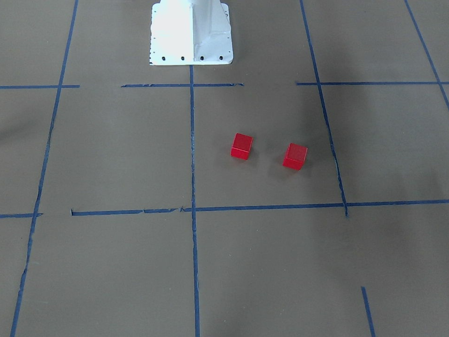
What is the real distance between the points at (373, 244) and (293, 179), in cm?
25.5
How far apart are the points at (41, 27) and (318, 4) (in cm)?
96.4
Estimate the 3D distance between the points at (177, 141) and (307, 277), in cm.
49.3
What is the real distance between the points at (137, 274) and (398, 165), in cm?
76.5
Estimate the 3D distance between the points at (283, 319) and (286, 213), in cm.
25.5
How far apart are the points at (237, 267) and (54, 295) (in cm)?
42.9
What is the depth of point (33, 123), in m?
0.920
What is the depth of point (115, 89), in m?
0.978
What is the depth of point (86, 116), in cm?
93.3
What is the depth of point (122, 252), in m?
0.785
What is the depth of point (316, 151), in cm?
92.1
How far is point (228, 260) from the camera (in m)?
0.786
